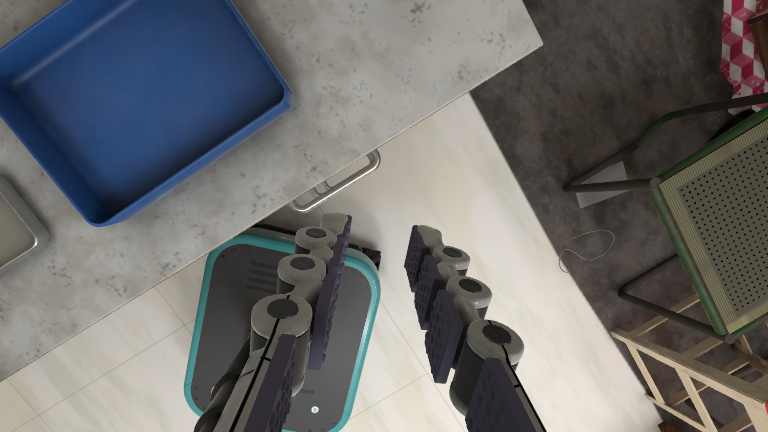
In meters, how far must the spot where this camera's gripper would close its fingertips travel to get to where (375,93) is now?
0.216

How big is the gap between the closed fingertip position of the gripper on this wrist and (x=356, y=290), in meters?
0.826

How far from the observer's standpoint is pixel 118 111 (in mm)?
310

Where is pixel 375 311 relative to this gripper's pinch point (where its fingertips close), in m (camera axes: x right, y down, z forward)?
(-0.022, 0.243, 0.819)

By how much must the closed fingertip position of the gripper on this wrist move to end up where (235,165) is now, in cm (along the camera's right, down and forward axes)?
(-13.4, -6.5, 17.6)

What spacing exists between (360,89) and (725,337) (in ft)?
3.414

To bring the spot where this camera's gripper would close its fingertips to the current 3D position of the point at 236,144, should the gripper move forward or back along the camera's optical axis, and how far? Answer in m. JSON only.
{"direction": "forward", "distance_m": 0.161}

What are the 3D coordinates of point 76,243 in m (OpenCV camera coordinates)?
(-0.285, 0.025, 0.327)

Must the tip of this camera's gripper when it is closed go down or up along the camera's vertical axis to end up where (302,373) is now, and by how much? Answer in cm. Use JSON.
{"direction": "down", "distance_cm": 2.3}

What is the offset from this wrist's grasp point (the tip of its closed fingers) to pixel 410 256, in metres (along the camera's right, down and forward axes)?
(0.014, 0.000, 0.011)

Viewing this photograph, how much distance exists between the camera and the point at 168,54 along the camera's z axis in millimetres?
305

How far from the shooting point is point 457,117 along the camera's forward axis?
113.3cm

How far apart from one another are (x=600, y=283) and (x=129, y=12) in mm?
1415

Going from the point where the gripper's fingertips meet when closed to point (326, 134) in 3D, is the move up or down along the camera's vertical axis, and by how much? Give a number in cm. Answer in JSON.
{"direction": "up", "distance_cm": 9.4}

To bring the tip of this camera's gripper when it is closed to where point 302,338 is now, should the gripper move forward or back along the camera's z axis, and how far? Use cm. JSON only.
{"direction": "back", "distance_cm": 6.0}

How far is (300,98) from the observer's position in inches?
12.54

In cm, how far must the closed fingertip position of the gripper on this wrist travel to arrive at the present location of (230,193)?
23.1

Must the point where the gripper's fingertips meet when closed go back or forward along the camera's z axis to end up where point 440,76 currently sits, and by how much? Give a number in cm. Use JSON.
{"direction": "forward", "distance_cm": 17.3}

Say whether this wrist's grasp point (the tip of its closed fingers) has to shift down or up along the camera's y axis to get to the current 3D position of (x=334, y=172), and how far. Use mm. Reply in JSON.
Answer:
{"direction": "up", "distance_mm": 59}

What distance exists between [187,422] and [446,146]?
51.39 inches
